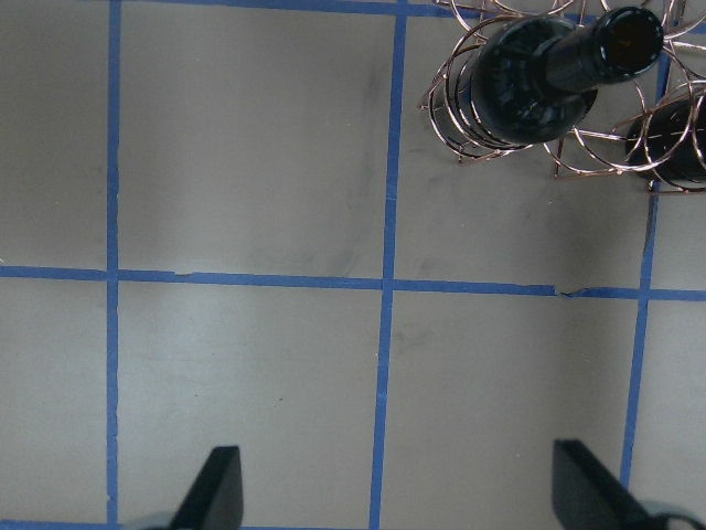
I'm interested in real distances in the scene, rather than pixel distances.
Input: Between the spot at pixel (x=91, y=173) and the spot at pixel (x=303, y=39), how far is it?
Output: around 21.8 centimeters
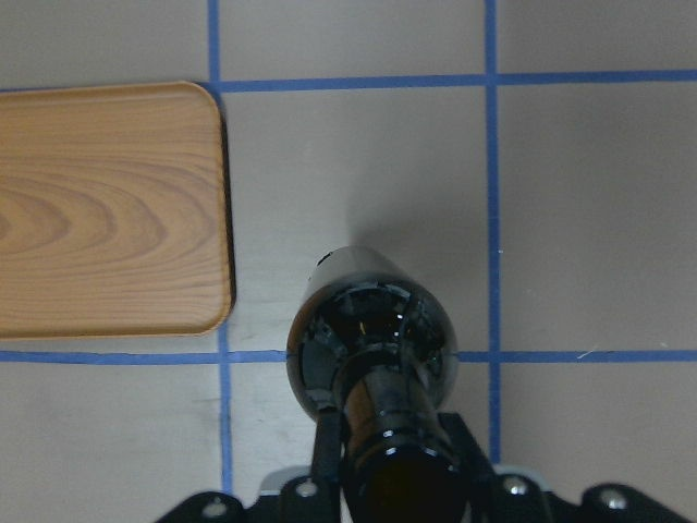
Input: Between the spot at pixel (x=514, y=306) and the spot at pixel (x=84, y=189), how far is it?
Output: around 39.9 centimeters
